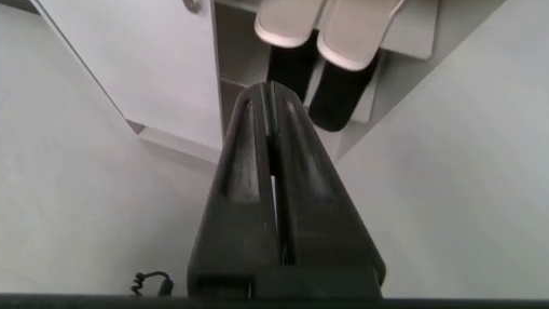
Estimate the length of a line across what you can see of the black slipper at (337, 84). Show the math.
Physical size ~ 7.7 cm
Edges: (321, 78), (361, 94)
Size in pixels = sqrt((361 - 321)**2 + (94 - 78)**2) = 43 px
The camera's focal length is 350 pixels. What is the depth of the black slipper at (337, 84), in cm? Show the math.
Depth = focal length * physical size / size in pixels = 350 * 7.7 / 43 = 62.7 cm
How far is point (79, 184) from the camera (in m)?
1.034
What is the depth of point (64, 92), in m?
1.116
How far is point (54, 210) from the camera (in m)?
1.022
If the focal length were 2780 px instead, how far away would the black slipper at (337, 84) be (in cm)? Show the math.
Depth = focal length * physical size / size in pixels = 2780 * 7.7 / 43 = 497.8 cm
